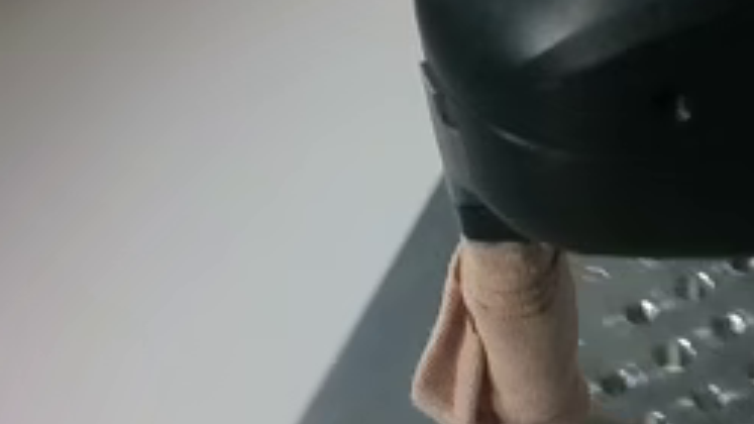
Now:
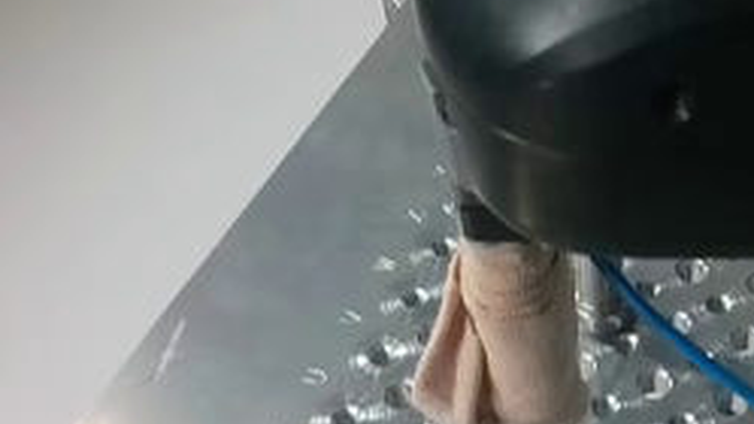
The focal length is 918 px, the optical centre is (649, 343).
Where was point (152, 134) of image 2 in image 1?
[349, 55]
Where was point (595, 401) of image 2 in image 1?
out of view
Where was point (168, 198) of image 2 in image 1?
[383, 113]
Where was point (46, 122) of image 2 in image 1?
[232, 50]
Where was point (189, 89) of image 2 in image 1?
[373, 12]
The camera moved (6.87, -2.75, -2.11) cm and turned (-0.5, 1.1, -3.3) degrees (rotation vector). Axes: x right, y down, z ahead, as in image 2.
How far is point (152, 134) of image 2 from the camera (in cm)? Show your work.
Same point in image 1: (349, 55)
Lens distortion: small
Without the rotation = (349, 55) rotated by (0.5, -1.1, 3.3) degrees = (346, 27)
Disparity in x = 346 − 152 = 194 px
Pixels from centre = 346 − 649 = -303 px
Depth = (focal length × move right − pixels from centre × move ahead) / disparity = (918 × 6.87 − (-303) × (-2.11)) / 194 = (6306.66 − 639.33) / 194 = 5667.33 / 194 = 29.2 cm
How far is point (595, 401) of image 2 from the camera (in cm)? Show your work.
Same point in image 1: out of view, so can't triangulate
Estimated depth ≈ 23.0 cm
